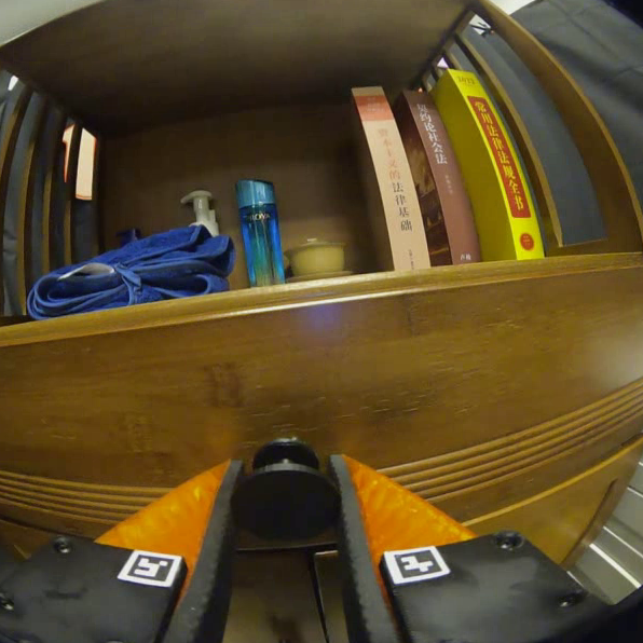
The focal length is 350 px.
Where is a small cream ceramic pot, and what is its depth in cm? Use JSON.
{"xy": [318, 256], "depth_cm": 45.7}
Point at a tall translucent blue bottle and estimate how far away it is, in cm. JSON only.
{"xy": [256, 202], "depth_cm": 47.3}
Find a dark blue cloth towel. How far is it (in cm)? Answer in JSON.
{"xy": [174, 264], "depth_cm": 29.3}
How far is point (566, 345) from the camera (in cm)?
15.4
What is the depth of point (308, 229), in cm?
52.8
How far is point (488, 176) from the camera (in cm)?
30.4
